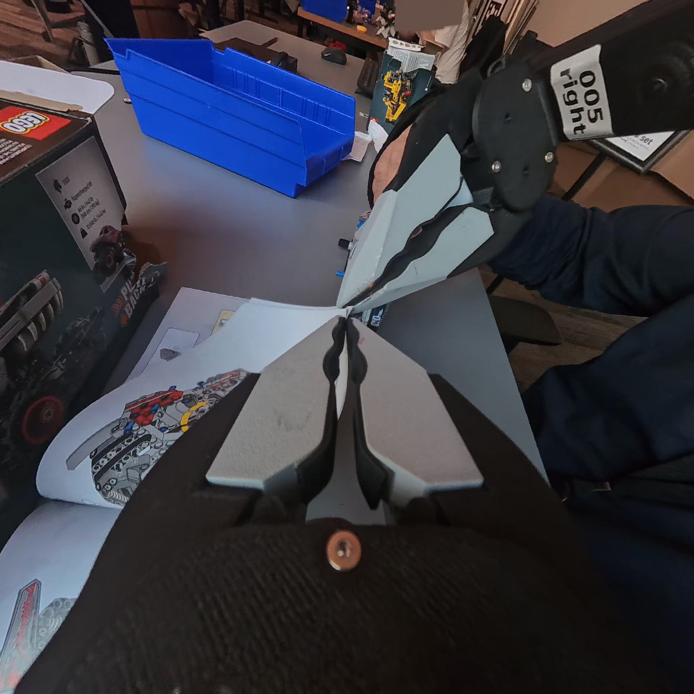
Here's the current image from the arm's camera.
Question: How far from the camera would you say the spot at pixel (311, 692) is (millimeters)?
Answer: About 37 millimeters from the camera.

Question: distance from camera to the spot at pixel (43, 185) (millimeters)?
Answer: Estimated at 145 millimeters.

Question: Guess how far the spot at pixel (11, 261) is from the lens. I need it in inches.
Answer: The depth is 5.3 inches.

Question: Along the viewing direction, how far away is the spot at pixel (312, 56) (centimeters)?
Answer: It's 108.3 centimeters away.

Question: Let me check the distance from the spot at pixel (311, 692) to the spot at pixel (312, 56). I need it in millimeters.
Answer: roughly 1542 millimeters

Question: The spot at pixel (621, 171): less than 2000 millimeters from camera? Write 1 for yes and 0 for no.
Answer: 0

